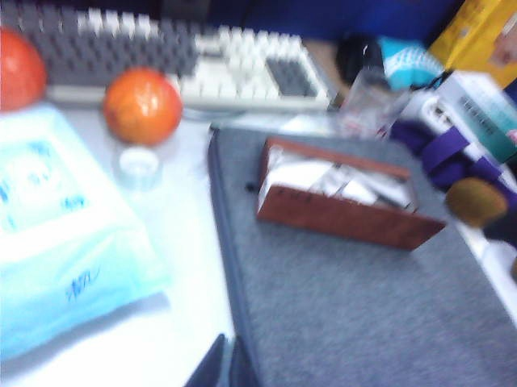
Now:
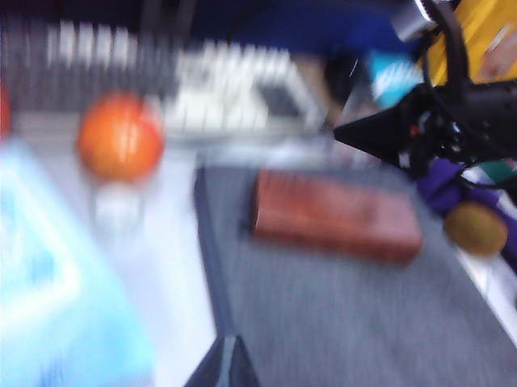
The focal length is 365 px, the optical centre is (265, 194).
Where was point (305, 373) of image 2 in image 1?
[305, 311]
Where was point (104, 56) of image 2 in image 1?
[127, 39]
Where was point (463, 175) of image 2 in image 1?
[466, 150]
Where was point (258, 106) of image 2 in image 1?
[269, 85]
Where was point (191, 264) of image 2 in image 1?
[203, 220]
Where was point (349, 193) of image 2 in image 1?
[352, 159]
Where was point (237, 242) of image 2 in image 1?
[245, 200]
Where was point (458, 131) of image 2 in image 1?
moved
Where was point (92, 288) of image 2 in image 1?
[115, 225]
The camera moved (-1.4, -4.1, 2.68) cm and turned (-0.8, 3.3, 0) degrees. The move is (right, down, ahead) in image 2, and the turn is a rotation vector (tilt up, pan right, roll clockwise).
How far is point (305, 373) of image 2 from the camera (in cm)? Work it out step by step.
Match in image 1: (305, 311)
Lens distortion: small
Corrected for the turn = (305, 311) rotated by (0.8, -3.3, 0) degrees = (284, 305)
Disparity in y = 305 - 373 = -68 px
Pixels from centre = 305 - 194 = 111 px
Depth = (focal length * move down - pixels from centre * move ahead) / disparity = (365 * (-4.1) - 111 * 2.68) / (-68) = (-1496.5 - 297.48) / (-68) = -1793.98 / (-68) = 26.4 cm
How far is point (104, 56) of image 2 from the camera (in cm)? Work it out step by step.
Match in image 1: (127, 39)
Lens distortion: small
Corrected for the turn = (127, 39) rotated by (0.8, -3.3, 0) degrees = (101, 29)
Disparity in y = 29 - 56 = -27 px
Pixels from centre = 29 - 194 = -165 px
Depth = (focal length * move down - pixels from centre * move ahead) / disparity = (365 * (-4.1) - (-165) * 2.68) / (-27) = (-1496.5 - (-442.2)) / (-27) = -1054.3 / (-27) = 39.0 cm
